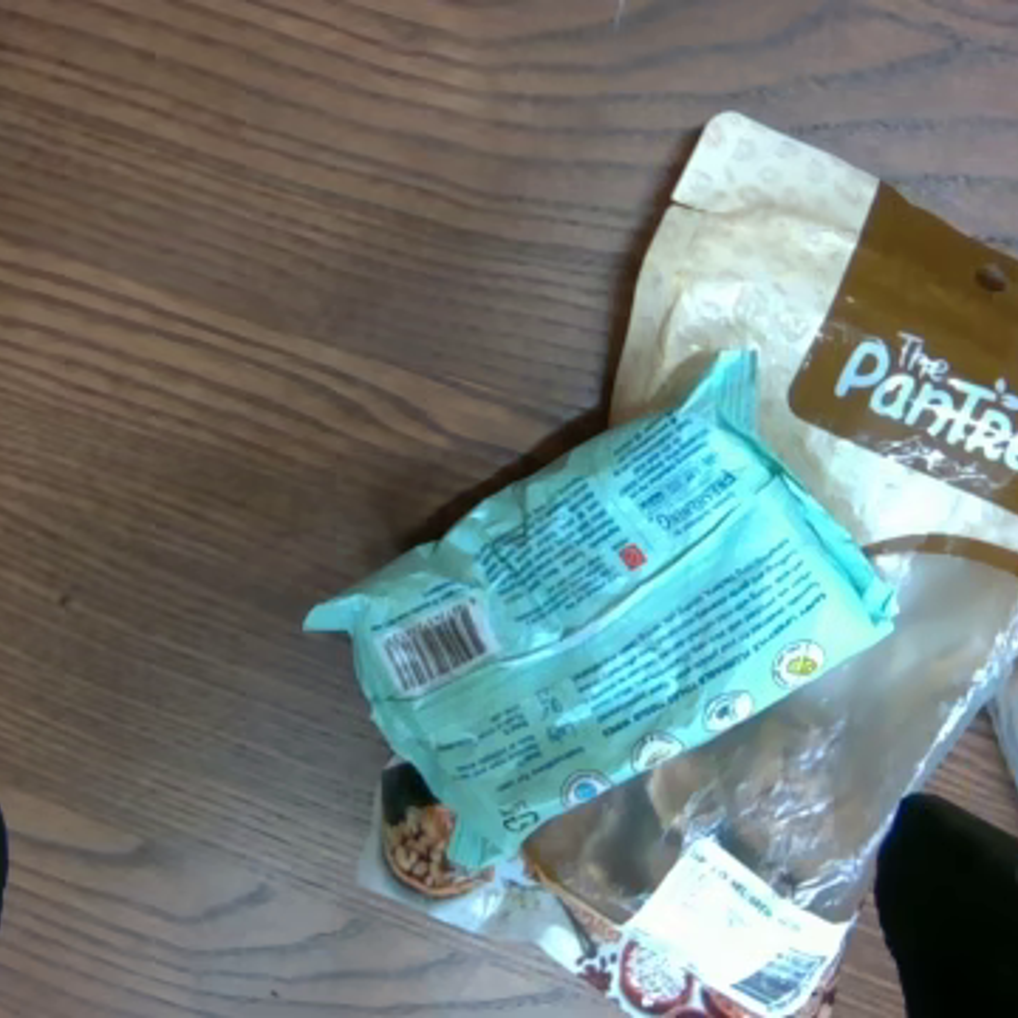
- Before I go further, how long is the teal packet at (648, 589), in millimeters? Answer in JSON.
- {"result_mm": 115}
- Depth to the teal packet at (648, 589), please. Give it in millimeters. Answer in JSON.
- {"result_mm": 214}
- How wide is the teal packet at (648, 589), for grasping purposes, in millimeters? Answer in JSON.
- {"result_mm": 74}
